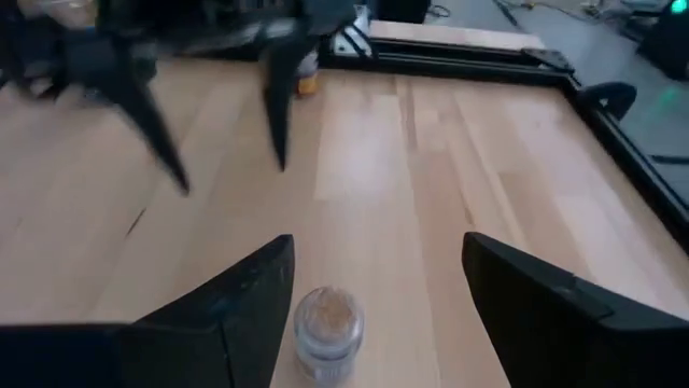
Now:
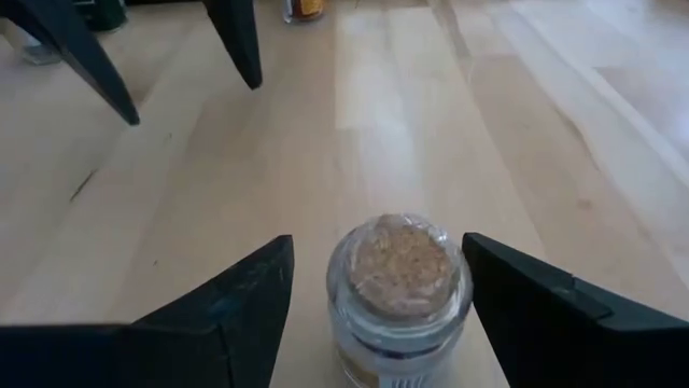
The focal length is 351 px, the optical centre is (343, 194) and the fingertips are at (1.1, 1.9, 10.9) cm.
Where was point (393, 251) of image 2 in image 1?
[327, 309]
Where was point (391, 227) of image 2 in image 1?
[330, 296]
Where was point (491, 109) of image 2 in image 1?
[421, 196]
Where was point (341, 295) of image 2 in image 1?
[300, 329]
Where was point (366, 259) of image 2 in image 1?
[316, 312]
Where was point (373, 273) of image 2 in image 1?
[316, 319]
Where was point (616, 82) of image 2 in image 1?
[510, 186]
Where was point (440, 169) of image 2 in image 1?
[377, 241]
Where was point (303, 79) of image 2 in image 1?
[295, 151]
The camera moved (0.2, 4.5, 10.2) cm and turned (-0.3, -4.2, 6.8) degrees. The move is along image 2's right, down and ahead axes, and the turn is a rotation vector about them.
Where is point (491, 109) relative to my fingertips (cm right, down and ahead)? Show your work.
Same point in image 1: (421, 196)
Lens distortion: small
Corrected for the turn = (421, 196) rotated by (0.3, 4.2, -6.8) degrees = (448, 183)
Disparity in y = 183 - 109 = 74 px
Pixels from centre = 183 - 194 = -11 px
Depth = (focal length · move down - pixels from centre · move ahead) / disparity = (351 · 4.5 - (-11) · 10.2) / 74 = (1579.5 - (-112.2)) / 74 = 1691.7 / 74 = 22.9 cm
Right of the camera = (x - centre x) · depth / focal length = (491 - 343) · 22.9 / 351 = 9.7 cm
Down from the camera = (y - centre y) · depth / focal length = (109 - 194) · 22.9 / 351 = -5.5 cm
Offset = (right, down, depth) - fingertips = (9.7, -5.5, 22.9) - (1.1, 1.9, 10.9) = (8.6, -7.4, 12.0) cm
Would closing now pinch that exact spot? no
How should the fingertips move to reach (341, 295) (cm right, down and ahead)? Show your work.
Same point in image 1: (300, 329)
Lens distortion: small, but the parallax is too slight for a reliable depth
Depth ≈ 9.2 cm
Right of the camera = (x - centre x) · depth / focal length = (341 - 343) · 9.2 / 351 = -0.1 cm
Down from the camera = (y - centre y) · depth / focal length = (295 - 194) · 9.2 / 351 = 2.6 cm
Offset = (right, down, depth) - fingertips = (-0.1, 2.6, 9.2) - (1.1, 1.9, 10.9) = (-1.2, 0.7, -1.7) cm
Would closing now pinch that exact spot? yes
